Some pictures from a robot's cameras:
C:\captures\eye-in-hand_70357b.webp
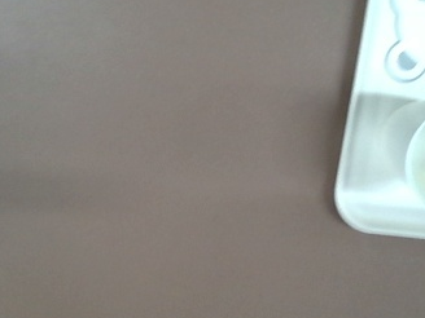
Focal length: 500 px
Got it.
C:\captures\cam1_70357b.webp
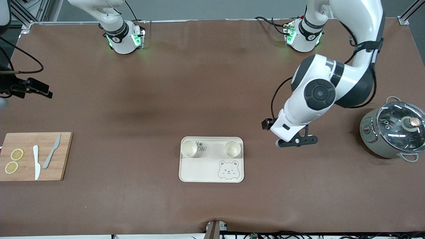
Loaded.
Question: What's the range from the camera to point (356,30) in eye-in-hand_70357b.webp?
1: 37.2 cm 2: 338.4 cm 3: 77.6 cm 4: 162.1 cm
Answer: 1

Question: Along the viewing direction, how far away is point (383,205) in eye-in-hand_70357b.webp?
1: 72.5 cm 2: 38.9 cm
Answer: 2

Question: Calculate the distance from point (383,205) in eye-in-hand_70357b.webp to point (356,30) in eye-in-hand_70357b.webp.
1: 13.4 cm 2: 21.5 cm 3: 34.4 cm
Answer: 1

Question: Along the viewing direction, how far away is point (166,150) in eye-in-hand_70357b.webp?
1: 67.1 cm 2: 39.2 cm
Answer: 2

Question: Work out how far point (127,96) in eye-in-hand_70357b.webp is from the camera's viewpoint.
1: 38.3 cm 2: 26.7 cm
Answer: 1

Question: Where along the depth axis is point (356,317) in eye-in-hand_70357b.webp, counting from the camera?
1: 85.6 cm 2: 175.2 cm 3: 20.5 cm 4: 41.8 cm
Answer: 4

